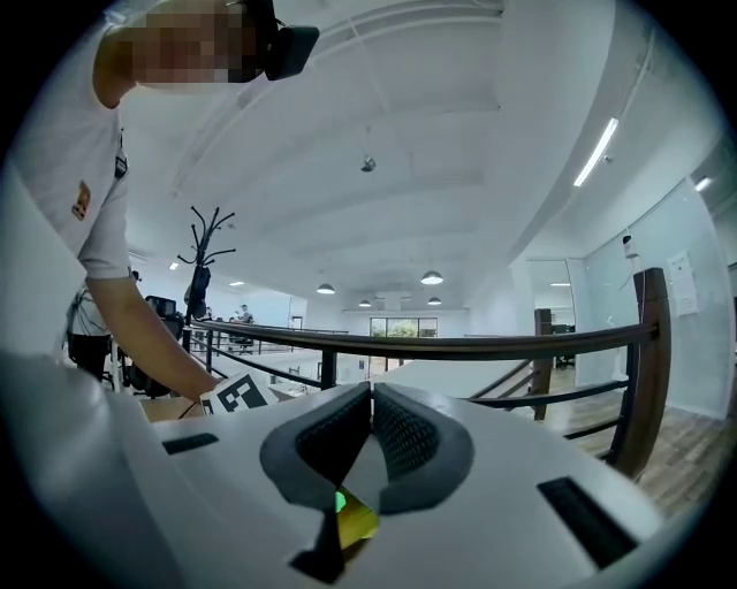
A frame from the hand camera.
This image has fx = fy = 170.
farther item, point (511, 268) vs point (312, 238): point (312, 238)
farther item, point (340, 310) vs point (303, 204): point (340, 310)
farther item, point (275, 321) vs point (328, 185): point (275, 321)
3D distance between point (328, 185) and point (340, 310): 5.67 meters
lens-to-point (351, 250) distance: 5.65 meters
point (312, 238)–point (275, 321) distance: 4.43 meters
